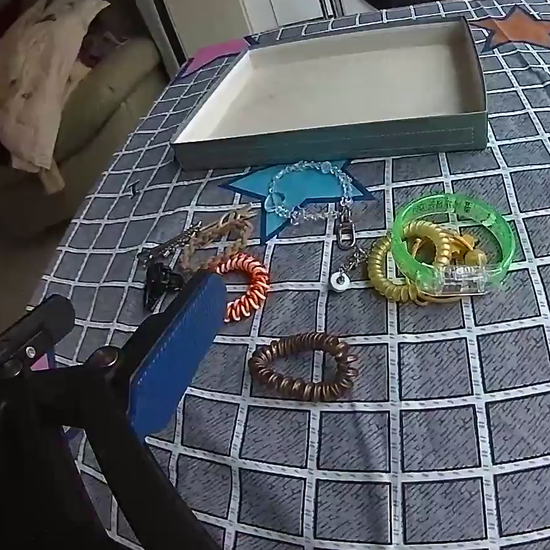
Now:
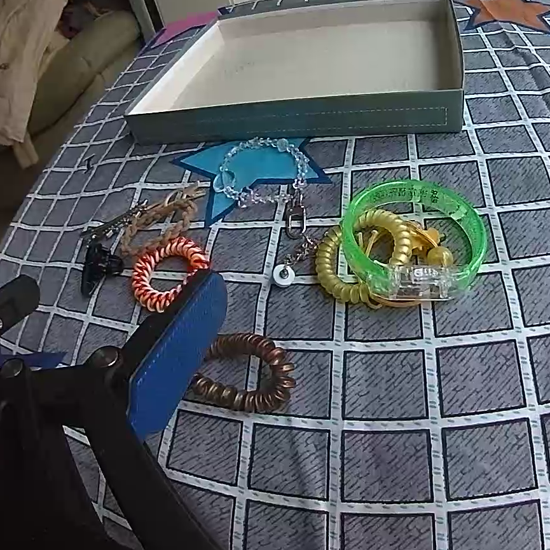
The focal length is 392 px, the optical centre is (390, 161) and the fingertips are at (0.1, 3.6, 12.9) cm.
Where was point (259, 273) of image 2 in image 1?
[316, 281]
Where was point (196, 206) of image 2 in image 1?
[252, 225]
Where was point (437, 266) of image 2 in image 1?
[474, 266]
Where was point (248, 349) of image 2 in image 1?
[314, 346]
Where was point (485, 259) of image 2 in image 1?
[514, 258]
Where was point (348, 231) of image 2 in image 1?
[398, 240]
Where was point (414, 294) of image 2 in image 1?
[456, 290]
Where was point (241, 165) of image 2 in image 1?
[289, 186]
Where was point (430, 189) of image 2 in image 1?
[463, 201]
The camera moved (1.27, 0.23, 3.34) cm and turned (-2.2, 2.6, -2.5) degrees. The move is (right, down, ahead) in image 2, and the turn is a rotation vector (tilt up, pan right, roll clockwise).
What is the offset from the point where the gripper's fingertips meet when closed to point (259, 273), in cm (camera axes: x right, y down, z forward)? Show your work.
Match in image 1: (316, 281)
Lens distortion: too large to triangulate
Estimated depth ≈ 20.4 cm
Right of the camera ≈ -7.3 cm
Down from the camera ≈ 6.3 cm
Offset = (right, down, depth) − fingertips = (-7.3, 6.3, 20.4) − (0.1, 3.6, 12.9) = (-7.4, 2.7, 7.5) cm
If I closed now, would that point be between the fingertips? no
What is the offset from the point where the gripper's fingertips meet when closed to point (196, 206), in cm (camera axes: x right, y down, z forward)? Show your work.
Match in image 1: (252, 225)
Lens distortion: too large to triangulate
Estimated depth ≈ 23.5 cm
Right of the camera ≈ -12.8 cm
Down from the camera ≈ 3.0 cm
Offset = (right, down, depth) − fingertips = (-12.8, 3.0, 23.5) − (0.1, 3.6, 12.9) = (-12.9, -0.6, 10.6) cm
If I closed now, would that point be between the fingertips? no
